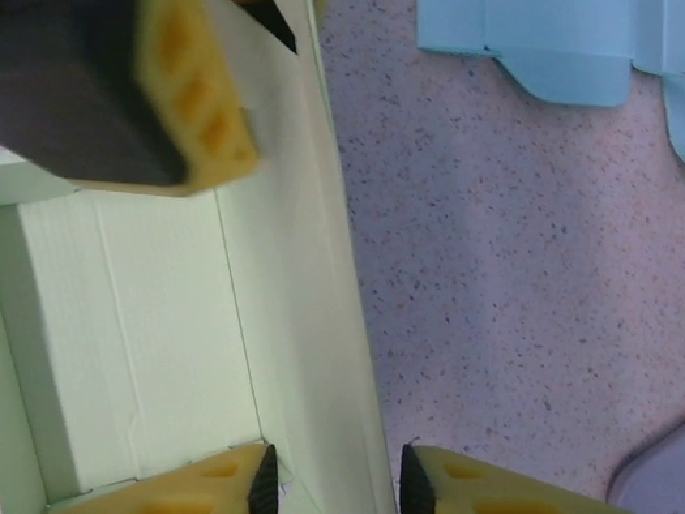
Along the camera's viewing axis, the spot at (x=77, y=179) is 100 millimetres out.
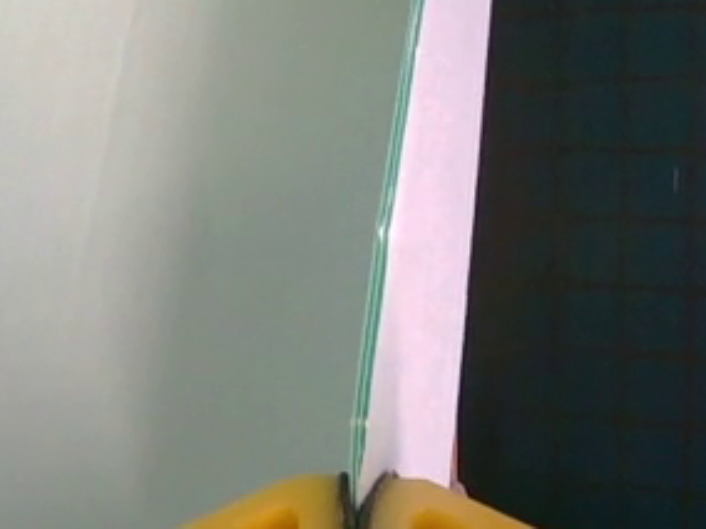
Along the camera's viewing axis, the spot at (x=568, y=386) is 557 millimetres out.
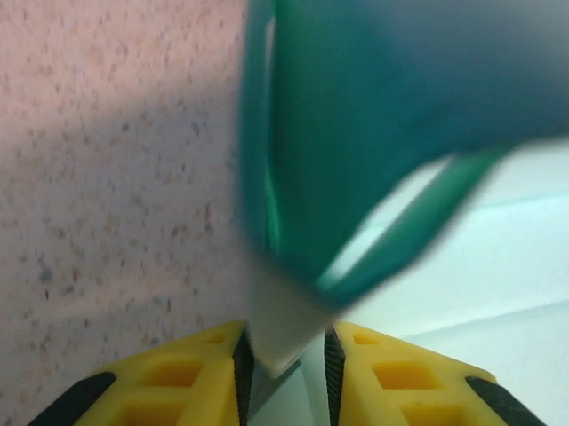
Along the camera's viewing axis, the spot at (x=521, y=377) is 94 millimetres out.
